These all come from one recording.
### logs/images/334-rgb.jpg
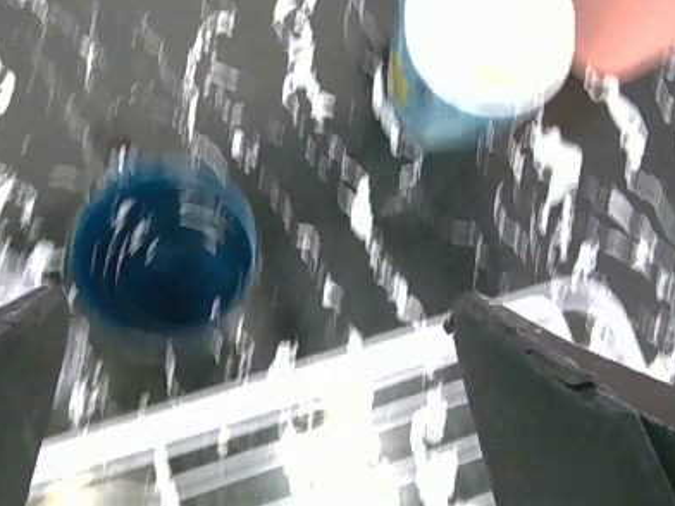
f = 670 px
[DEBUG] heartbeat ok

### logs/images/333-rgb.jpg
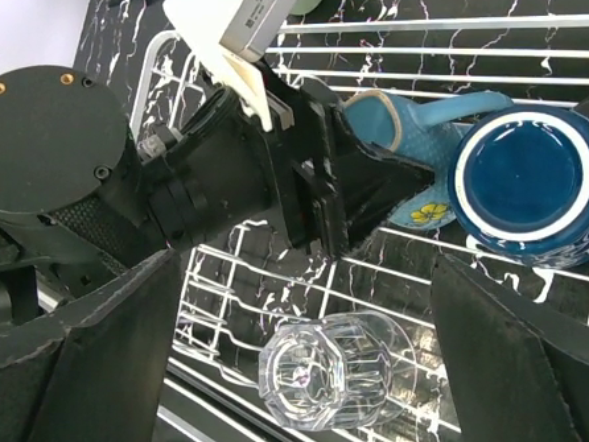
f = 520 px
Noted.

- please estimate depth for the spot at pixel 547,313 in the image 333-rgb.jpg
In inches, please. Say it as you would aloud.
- Four inches
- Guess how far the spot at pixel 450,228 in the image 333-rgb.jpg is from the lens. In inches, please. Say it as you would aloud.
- Sixteen inches
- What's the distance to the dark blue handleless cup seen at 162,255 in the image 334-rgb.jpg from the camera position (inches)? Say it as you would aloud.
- Fifteen inches
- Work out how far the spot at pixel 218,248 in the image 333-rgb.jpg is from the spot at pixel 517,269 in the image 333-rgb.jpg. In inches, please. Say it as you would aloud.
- Twelve inches
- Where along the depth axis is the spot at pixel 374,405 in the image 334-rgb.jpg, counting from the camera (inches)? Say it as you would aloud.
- Fifteen inches
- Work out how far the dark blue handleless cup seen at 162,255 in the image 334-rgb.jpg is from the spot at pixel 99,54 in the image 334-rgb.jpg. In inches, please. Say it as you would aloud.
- Five inches
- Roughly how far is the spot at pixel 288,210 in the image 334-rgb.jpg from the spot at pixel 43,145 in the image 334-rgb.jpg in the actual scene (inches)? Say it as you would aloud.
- Six inches
